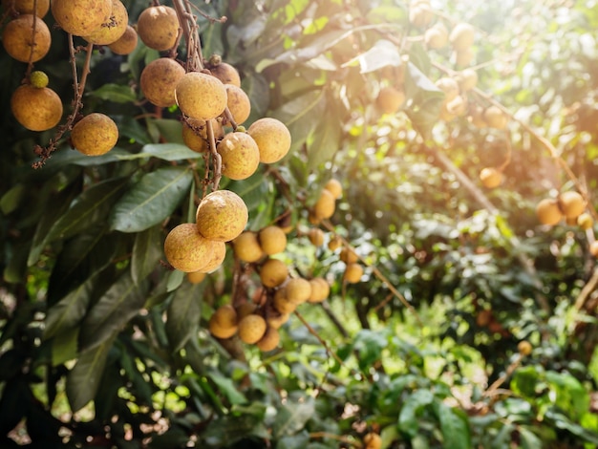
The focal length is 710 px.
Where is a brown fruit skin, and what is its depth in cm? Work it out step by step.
Pixel: (201, 96)
Endpoints: (177, 83), (224, 107)
Size in the image = sqrt((224 - 177)^2 + (107 - 83)^2) = 53 px
True size: about 2.5 cm
Depth = focal length * true size / size in the image = 710 * 2.5 / 53 = 33.5 cm
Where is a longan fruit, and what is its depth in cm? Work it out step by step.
Pixel: (187, 248)
Endpoints: (170, 230), (204, 266)
Size in the image = sqrt((204 - 170)^2 + (266 - 230)^2) = 50 px
True size: about 2.3 cm
Depth = focal length * true size / size in the image = 710 * 2.3 / 50 = 32.7 cm
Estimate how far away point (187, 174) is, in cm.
49.0
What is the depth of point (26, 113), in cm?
38.7
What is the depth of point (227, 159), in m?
0.343
